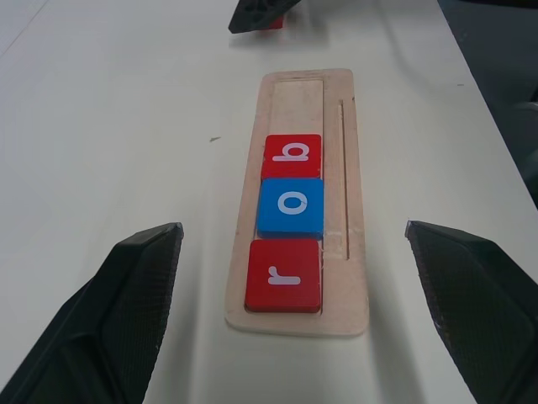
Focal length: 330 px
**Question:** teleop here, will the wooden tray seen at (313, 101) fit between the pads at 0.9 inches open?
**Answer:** Nope.

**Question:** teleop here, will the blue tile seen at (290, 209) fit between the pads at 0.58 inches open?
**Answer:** Nope.

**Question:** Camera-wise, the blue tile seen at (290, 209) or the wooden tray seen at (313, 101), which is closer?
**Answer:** The blue tile.

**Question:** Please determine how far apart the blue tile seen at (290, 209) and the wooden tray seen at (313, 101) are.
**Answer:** 7.9 centimetres.

